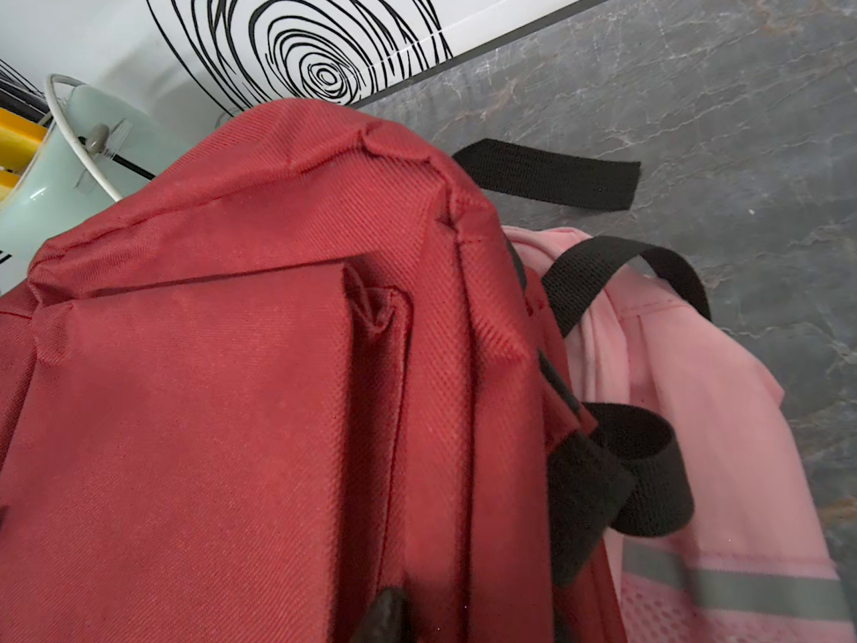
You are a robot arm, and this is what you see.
Measured along the approach axis, the fingertips are short of the pink backpack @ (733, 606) by 1.7 centimeters.
The lateral shift required before the jaws line up with the pink backpack is 7.6 centimeters right.
